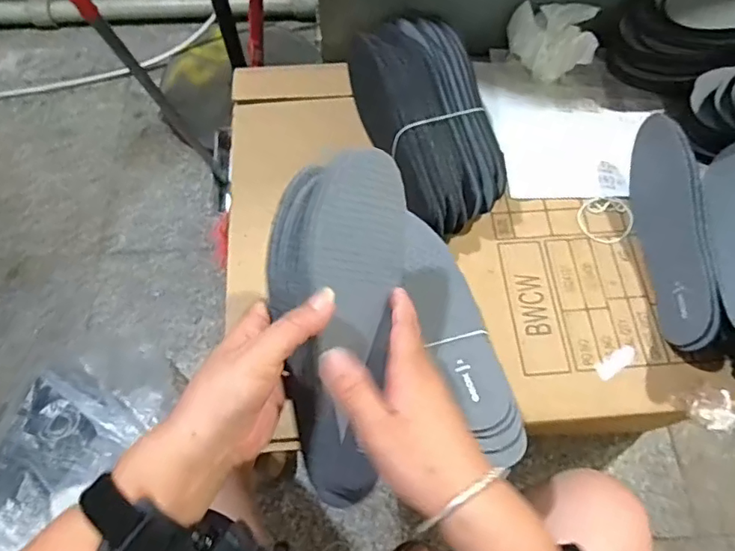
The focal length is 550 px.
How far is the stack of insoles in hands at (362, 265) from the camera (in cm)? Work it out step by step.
Endpoints: (373, 149), (327, 504)
True span ≈ 23.9 cm
Apparent span = √((373 - 327)² + (504 - 149)²) = 358 px
Depth = focal length × true span / apparent span = 550 × 23.9 / 358 = 36.7 cm
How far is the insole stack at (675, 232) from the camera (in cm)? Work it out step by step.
Endpoints: (653, 113), (690, 351)
True span ≈ 22.6 cm
Apparent span = √((690 - 653)² + (351 - 113)²) = 241 px
Depth = focal length × true span / apparent span = 550 × 22.6 / 241 = 51.6 cm
